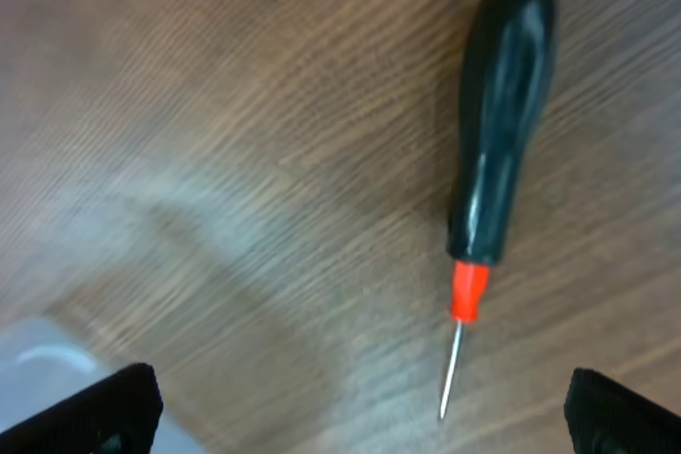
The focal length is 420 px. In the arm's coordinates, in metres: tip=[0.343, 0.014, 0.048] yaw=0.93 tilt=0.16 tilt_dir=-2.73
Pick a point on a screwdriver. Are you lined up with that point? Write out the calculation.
Screwdriver: pixel (511, 43)
Going straight down, the gripper lands at: (385, 270)
Offset right in the picture ≈ 0.031 m
Offset up in the picture ≈ 0.073 m
Picture right, in the arm's axes = (cos(yaw), sin(yaw)) = (cos(0.93), sin(0.93)) = (0.598, 0.802)
Picture up, in the arm's axes = (-sin(yaw), cos(yaw)) = (-0.802, 0.598)
Move = offset right * picture right + offset up * picture up = 0.031 * (0.598, 0.802) + 0.073 * (-0.802, 0.598) = (-0.040, 0.069) m
Goal = tip + move = (0.343, 0.014) + (-0.040, 0.069) = (0.303, 0.083) m
Length of the move = sqrt((-0.040)^2 + 0.069^2) = 0.080 m
Lined up (within 0.02 m)? 0.080 >= 0.02, so no
